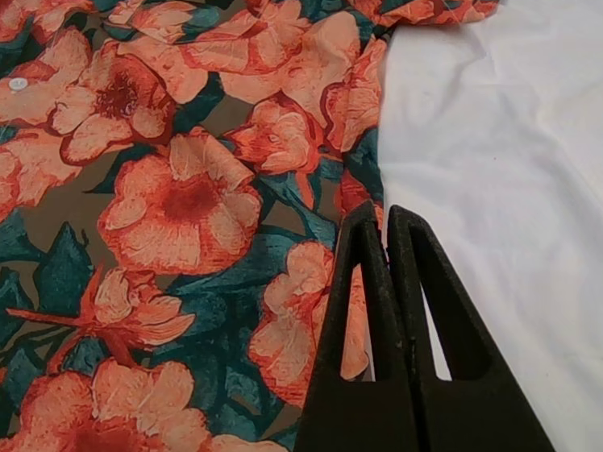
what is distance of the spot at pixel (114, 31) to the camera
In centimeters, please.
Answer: It's about 40.4 centimeters away.
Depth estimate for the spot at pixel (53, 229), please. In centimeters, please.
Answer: 32.2 centimeters, roughly.
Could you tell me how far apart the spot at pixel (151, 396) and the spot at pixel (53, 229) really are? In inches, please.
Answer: Close to 4.8 inches.
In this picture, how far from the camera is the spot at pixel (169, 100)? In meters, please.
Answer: Maybe 0.342 meters.
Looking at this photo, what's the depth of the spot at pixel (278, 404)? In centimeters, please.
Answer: It's roughly 26.0 centimeters from the lens.
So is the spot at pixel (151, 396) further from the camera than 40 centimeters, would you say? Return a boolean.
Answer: false
